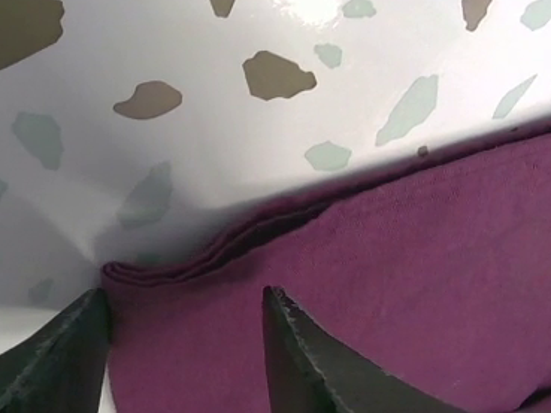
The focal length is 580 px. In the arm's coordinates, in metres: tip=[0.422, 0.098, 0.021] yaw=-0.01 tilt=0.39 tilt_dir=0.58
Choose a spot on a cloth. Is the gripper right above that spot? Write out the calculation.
Cloth: at (496, 273)
Where the gripper would land: (183, 285)
Gap right in the image ≈ 0.114 m
Gap up in the image ≈ -0.033 m, after correcting for the viewing angle (in raw pixels, the point is above the landing spot)
Image right, in the arm's axes = (cos(yaw), sin(yaw)) = (cos(-0.01), sin(-0.01)) = (1.000, -0.010)
Image up, in the arm's axes = (-sin(yaw), cos(yaw)) = (0.010, 1.000)
Move = gap right × image right + gap up × image up = 0.114 × (1.000, -0.010) + (-0.033) × (0.010, 1.000) = (0.114, -0.034) m
New position = tip + move = (0.422, 0.098) + (0.114, -0.034) = (0.536, 0.064) m
Distance to move = √(0.114² + (-0.034)²) = 0.119 m
Lined up (within 0.02 m)? 0.119 ≥ 0.02, so no
